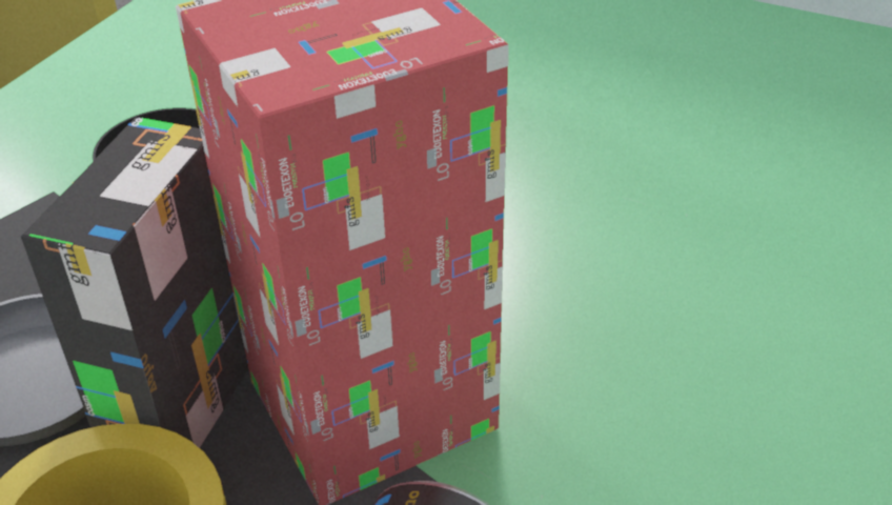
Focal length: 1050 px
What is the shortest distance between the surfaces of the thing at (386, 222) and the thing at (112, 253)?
Approx. 5 millimetres

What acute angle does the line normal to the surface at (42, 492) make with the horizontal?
Approx. 0°

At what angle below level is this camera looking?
Approx. 41°

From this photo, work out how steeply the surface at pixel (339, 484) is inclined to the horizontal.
Approx. 90°

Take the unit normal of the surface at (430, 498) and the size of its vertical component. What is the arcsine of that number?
Approx. 83°

